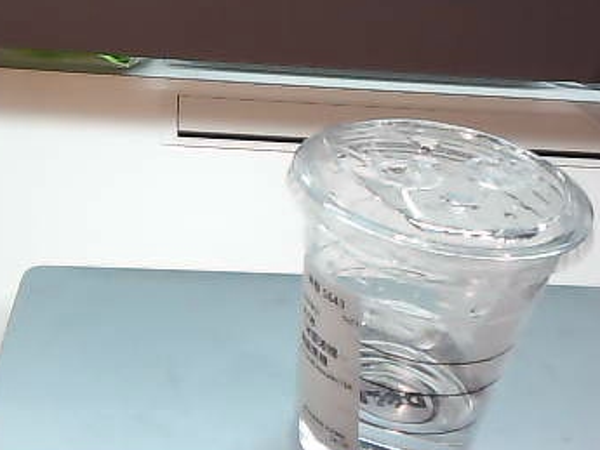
> Ranking the surface at (x=599, y=431) and the surface at (x=400, y=266) by distance from the camera, which comes out farther?
surface at (x=599, y=431)
> Report the depth value at the surface at (x=510, y=14). Use cm. Roughly is fine. Just the number.
73
> Could you figure out which of the surface at (x=527, y=198) and the surface at (x=313, y=92) is farther away?
surface at (x=313, y=92)
> I'd like to know which is nearer the camera: the surface at (x=503, y=390) or the surface at (x=244, y=138).
surface at (x=503, y=390)
> Distance of the surface at (x=503, y=390) relative to the surface at (x=599, y=431) in cm? Roughly is fine. Just the number.
4
